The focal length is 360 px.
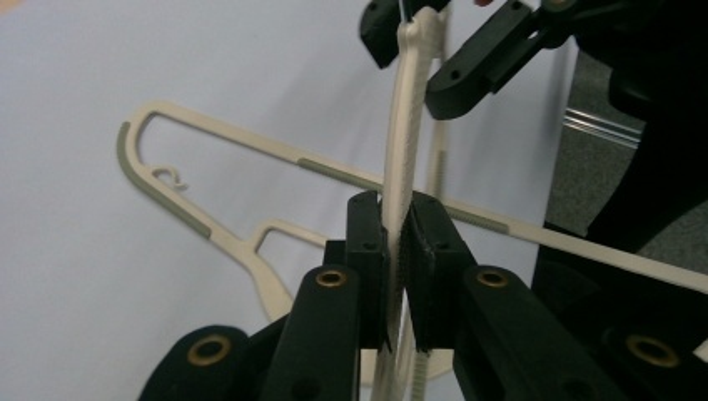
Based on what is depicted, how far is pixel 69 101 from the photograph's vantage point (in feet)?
0.92

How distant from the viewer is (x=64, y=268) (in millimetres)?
213

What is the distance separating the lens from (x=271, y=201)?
24.2 cm

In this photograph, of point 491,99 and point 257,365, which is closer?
point 257,365

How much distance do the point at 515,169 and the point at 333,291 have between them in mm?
233

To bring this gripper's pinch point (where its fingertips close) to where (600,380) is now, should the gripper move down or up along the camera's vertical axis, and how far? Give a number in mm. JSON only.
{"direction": "down", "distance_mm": 16}

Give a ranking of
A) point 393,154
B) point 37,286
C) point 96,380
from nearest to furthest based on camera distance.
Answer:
point 393,154 < point 96,380 < point 37,286

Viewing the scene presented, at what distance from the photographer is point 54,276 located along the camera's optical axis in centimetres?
21.0

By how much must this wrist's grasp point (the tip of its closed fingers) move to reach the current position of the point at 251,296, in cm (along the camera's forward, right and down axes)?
(9.5, -6.9, 4.8)

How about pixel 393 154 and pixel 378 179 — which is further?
pixel 378 179

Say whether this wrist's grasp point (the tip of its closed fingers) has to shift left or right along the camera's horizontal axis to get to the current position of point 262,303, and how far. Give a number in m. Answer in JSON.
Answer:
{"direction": "left", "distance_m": 0.062}

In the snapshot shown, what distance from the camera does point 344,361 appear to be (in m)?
0.05

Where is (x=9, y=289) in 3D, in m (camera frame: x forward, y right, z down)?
(0.205, -0.197, 0.051)

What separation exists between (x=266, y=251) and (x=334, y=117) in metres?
0.12

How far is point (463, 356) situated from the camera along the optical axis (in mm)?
73

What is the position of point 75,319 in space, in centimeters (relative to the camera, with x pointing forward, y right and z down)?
(19.8, -15.4, 6.6)

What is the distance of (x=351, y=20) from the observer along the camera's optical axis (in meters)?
0.35

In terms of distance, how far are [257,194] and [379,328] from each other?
0.18 meters

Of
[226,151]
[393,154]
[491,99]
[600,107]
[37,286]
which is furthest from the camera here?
[600,107]

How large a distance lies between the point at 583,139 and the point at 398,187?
4.281 feet

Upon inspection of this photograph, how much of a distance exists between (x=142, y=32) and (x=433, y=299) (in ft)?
1.21

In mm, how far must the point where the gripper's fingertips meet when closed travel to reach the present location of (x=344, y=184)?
139

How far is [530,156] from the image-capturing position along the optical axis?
269 mm

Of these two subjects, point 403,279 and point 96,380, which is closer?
point 403,279

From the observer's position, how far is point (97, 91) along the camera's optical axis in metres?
0.29

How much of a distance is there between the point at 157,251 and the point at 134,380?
0.07 metres

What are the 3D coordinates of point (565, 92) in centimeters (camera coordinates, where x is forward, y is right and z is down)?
(30.5, 17.9, -9.2)
